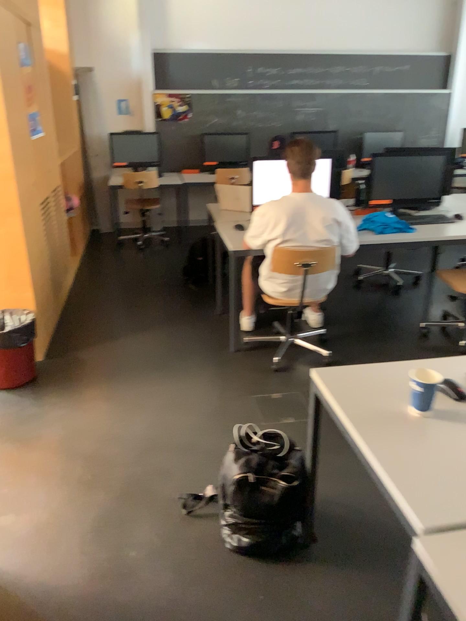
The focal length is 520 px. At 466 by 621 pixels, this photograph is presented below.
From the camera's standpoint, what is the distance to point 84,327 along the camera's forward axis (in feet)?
12.2

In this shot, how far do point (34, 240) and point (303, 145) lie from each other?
2075mm

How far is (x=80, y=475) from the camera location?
2.28 m

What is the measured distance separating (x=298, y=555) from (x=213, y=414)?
966 millimetres

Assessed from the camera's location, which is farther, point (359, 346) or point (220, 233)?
point (220, 233)

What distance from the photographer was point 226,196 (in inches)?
193

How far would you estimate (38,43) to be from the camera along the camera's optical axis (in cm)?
335

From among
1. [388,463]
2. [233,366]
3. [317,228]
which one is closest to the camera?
[388,463]

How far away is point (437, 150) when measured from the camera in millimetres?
3854

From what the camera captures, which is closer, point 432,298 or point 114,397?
point 114,397

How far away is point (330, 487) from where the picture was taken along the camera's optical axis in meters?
1.85

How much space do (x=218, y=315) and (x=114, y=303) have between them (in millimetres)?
874

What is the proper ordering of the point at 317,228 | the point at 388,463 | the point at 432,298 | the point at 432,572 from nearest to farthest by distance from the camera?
the point at 432,572 → the point at 388,463 → the point at 317,228 → the point at 432,298

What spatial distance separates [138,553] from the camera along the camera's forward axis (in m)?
1.88

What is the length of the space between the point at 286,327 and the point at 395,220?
101 cm

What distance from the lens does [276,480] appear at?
1.79m

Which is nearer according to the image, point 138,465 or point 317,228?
point 138,465

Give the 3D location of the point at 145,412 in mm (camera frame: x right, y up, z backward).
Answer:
(-456, -575, -2729)

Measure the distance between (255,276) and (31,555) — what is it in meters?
2.23

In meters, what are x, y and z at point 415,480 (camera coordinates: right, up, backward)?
(0.42, -0.40, -1.18)

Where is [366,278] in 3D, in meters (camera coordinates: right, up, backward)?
(1.21, 0.22, -4.63)

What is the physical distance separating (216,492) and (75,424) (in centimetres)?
91

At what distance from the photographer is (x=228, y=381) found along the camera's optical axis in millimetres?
3037
